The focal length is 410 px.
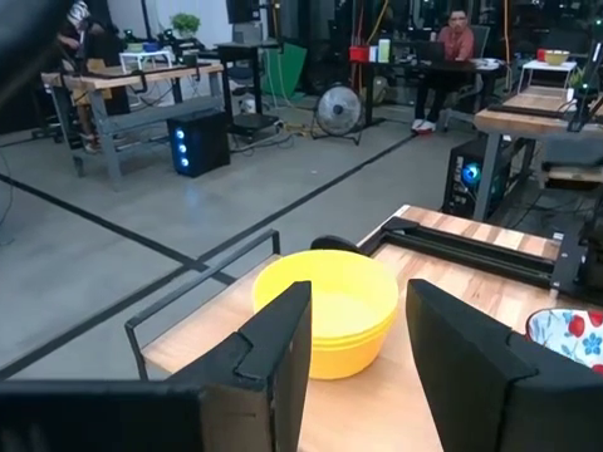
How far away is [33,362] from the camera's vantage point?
171.7 centimetres

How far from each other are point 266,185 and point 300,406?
3.27 metres

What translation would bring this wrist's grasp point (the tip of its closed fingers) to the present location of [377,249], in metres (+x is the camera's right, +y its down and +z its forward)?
(0.131, 0.025, 0.673)

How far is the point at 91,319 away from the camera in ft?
6.38

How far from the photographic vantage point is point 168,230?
2.70 m

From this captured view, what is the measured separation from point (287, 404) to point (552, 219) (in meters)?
2.65

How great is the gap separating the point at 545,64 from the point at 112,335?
2.62 m

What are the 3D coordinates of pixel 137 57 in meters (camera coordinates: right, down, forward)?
(-1.340, -1.386, 3.418)

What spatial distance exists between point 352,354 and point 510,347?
0.24m

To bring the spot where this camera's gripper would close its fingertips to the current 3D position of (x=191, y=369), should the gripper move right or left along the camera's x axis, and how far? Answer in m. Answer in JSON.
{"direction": "left", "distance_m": 0.033}

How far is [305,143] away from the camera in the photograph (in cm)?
426.4

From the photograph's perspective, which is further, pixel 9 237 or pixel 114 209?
pixel 114 209

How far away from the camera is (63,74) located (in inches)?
126.88

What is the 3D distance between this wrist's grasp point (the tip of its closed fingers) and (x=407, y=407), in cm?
22.8

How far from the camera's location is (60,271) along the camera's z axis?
2320 millimetres

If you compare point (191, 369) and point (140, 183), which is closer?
point (191, 369)

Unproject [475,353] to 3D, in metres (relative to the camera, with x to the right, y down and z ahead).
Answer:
(0.030, 0.022, 0.067)

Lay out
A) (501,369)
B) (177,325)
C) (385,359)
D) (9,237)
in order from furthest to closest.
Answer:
1. (9,237)
2. (177,325)
3. (385,359)
4. (501,369)

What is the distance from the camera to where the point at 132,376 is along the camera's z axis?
5.324ft

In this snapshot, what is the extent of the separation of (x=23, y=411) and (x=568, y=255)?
82.3 centimetres

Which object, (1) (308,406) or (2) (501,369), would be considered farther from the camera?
(1) (308,406)

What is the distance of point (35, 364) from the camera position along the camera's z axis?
170.2cm

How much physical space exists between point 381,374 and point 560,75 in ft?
7.94

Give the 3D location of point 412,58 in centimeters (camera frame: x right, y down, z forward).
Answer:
(115.5, -173.7, 415.9)

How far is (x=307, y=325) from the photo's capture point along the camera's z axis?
0.297ft

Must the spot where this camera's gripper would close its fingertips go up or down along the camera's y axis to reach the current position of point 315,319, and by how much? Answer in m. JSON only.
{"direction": "down", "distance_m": 0.063}

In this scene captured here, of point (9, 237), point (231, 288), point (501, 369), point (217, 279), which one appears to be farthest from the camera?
point (9, 237)
